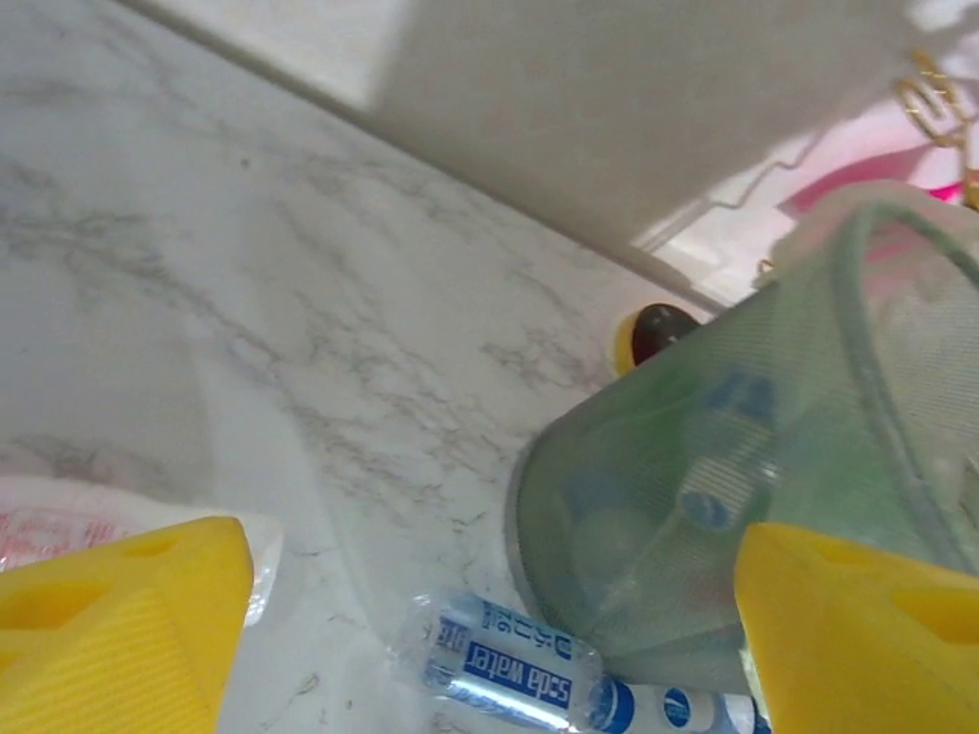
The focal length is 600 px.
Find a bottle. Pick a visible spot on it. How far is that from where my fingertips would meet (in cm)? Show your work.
Where the fingertips would meet: at (493, 551), depth ≈ 9.5 cm
Bottle: at (478, 653), depth ≈ 33.4 cm
Ahead = object depth - fingertip depth = 33.4 - 9.5 = 23.9 cm
Right of the fingertips ≈ -0.6 cm
Down from the fingertips ≈ 13.2 cm
Straight-line distance = √(ahead² + right² + down²) = √(23.9² + (-0.6)² + 13.2²) = 27.3 cm
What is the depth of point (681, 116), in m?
0.515
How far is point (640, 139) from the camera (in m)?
0.539
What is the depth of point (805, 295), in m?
0.261
